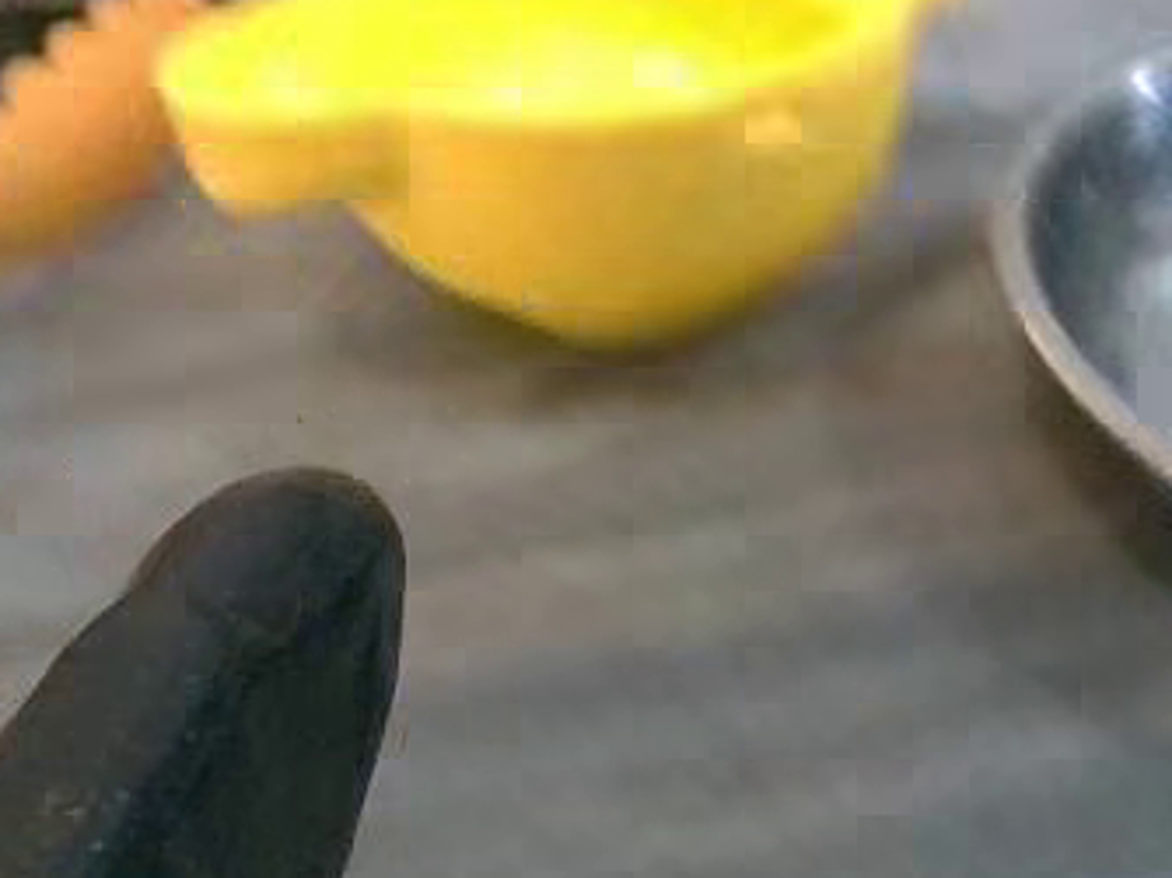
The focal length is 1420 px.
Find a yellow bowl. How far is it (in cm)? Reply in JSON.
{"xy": [589, 57], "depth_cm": 27.7}
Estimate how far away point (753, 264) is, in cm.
22.3
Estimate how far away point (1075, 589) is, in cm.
19.5
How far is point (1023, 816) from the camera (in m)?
0.17
